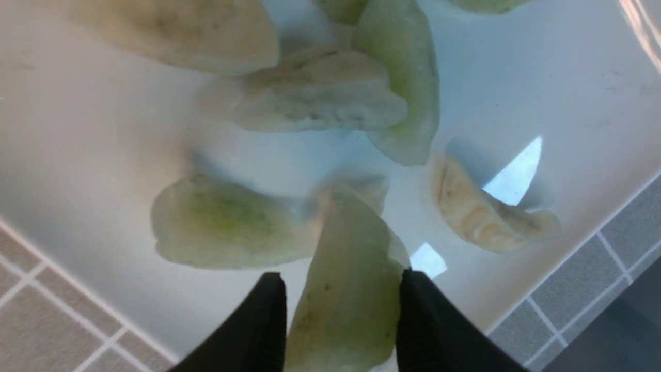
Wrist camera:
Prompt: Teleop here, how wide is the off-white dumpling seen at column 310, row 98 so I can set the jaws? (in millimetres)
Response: 27 millimetres

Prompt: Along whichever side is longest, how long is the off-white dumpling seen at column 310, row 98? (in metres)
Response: 0.063 metres

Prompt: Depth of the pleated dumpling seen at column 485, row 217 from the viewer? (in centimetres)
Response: 17.4 centimetres

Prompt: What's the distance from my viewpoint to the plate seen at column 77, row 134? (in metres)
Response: 0.154 metres

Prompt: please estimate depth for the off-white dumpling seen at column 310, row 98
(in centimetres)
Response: 15.0 centimetres

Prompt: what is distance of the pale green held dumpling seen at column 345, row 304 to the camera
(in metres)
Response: 0.122 metres

